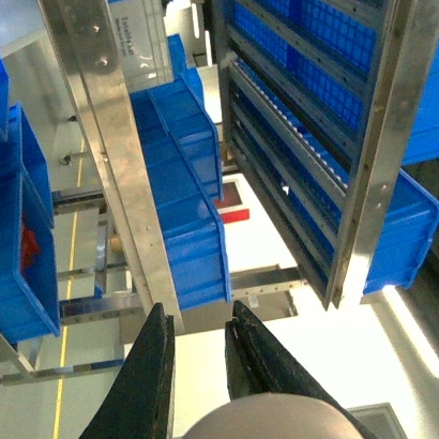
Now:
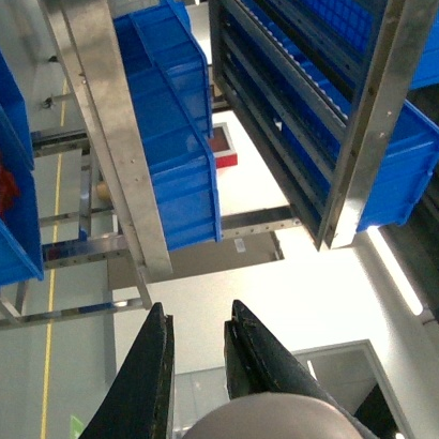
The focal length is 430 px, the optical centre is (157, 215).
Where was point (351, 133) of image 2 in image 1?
[350, 203]
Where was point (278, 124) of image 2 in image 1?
[285, 189]
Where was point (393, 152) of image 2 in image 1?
[393, 220]
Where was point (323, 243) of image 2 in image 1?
[331, 304]
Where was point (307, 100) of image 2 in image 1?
[311, 170]
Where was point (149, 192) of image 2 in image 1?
[162, 255]
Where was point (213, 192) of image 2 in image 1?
[223, 255]
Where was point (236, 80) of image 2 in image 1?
[245, 146]
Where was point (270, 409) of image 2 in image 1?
on the gripper
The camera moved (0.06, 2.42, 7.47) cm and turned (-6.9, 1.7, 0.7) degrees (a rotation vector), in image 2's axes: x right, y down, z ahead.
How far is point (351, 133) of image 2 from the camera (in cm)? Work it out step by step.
In image 1: (350, 203)
Lens distortion: small
Without the rotation = (350, 203) rotated by (6.9, -1.7, -0.7) degrees = (336, 149)
Disparity in y = 149 - 133 = 16 px
Pixels from centre = 149 - 215 = -66 px
Depth = (focal length · move down - pixels from centre · move ahead) / disparity = (430 · 2.42 - (-66) · 7.47) / 16 = (1040.6 - (-493.02)) / 16 = 1533.62 / 16 = 95.9 cm
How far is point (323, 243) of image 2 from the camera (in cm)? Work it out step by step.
In image 1: (331, 304)
Lens distortion: small
Without the rotation = (331, 304) rotated by (6.9, -1.7, -0.7) degrees = (314, 248)
Disparity in x = 314 - 323 = -9 px, too small to triangulate
Depth ≈ 128.4 cm
